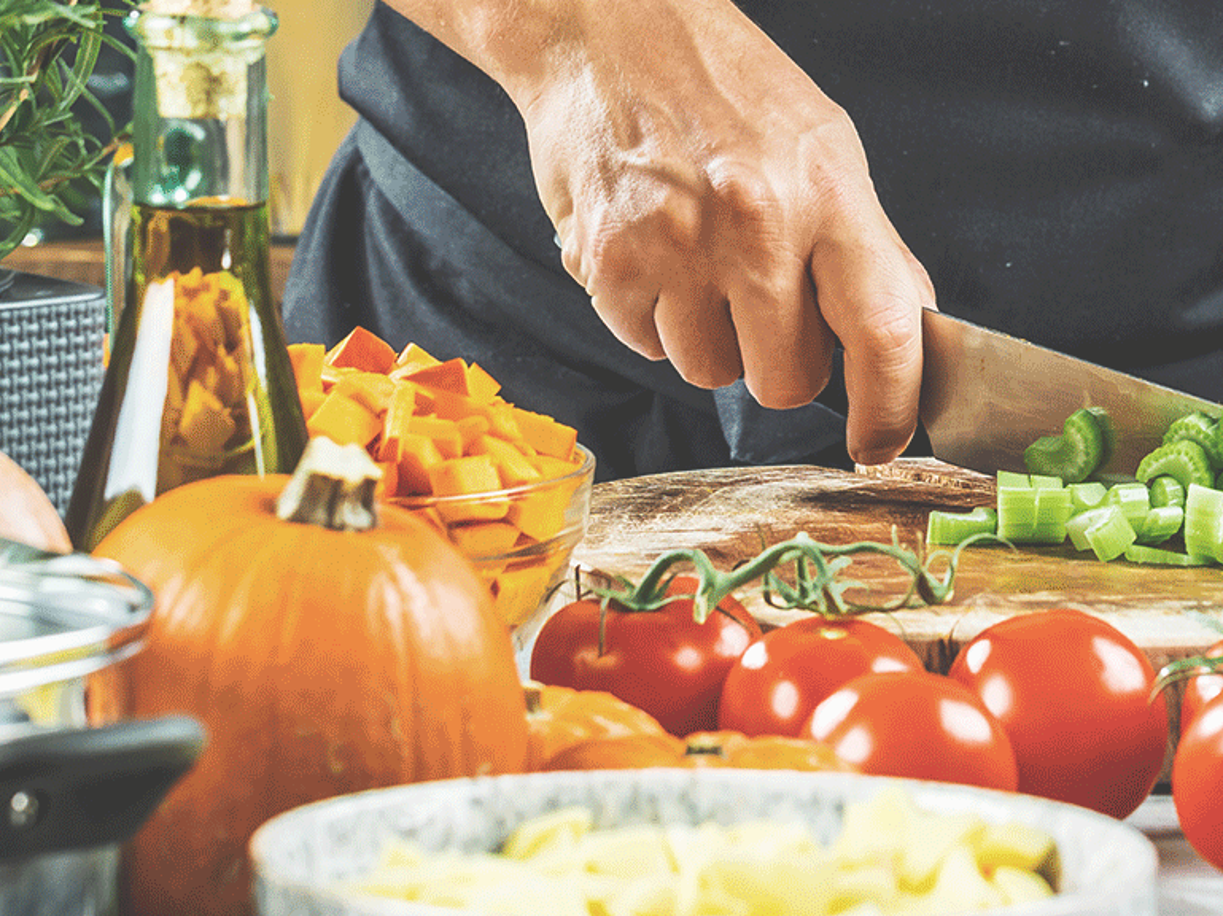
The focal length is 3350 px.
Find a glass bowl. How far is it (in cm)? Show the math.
Location: (517, 535)
Edge pixels: (382, 501), (587, 519)
Size in pixels = sqrt((587 - 382)^2 + (519 - 501)^2) = 206 px
Physical size ≈ 6.0 cm
Depth = focal length * physical size / size in pixels = 3350 * 6.0 / 206 = 97.6 cm
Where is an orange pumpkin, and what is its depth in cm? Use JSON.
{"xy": [301, 671], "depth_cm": 71.8}
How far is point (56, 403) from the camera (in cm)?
94.5
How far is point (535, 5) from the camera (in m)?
1.339
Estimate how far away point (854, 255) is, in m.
1.316
